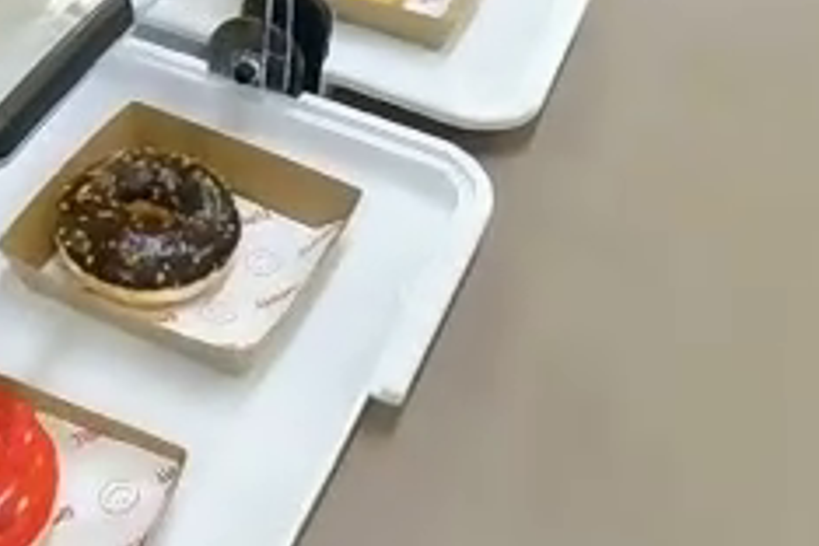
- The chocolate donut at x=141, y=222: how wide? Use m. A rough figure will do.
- The real-world width of the chocolate donut at x=141, y=222 is close to 0.09 m.
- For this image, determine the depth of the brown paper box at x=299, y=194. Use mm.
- The brown paper box at x=299, y=194 sits 666 mm from the camera.
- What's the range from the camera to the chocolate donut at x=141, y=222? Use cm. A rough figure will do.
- The chocolate donut at x=141, y=222 lies at roughly 62 cm from the camera.
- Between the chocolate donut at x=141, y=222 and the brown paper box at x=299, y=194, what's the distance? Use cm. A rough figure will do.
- The distance of the chocolate donut at x=141, y=222 from the brown paper box at x=299, y=194 is about 9 cm.
